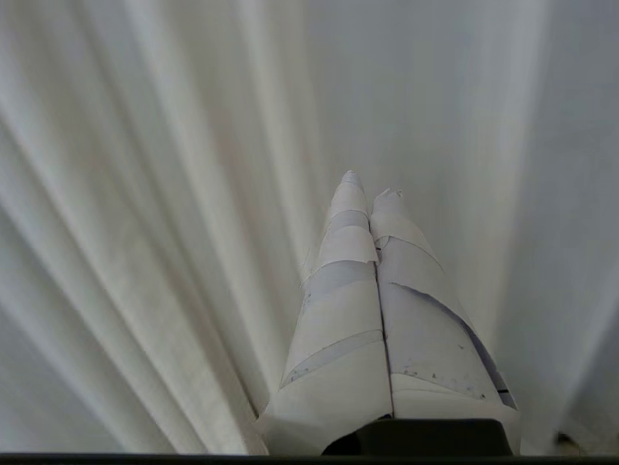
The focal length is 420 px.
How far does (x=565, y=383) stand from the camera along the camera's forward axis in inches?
31.31

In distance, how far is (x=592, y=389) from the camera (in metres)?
0.828

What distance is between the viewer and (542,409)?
0.858 m

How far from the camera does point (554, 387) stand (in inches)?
31.78

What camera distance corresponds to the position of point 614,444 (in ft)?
3.140

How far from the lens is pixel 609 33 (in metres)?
0.425

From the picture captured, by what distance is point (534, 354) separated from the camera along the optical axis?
756 millimetres

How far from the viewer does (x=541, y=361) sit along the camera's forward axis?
76.4cm

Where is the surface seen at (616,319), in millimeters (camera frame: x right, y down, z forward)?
(527, 149, 684)

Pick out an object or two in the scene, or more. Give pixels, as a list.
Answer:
- sheer curtains [113,227]
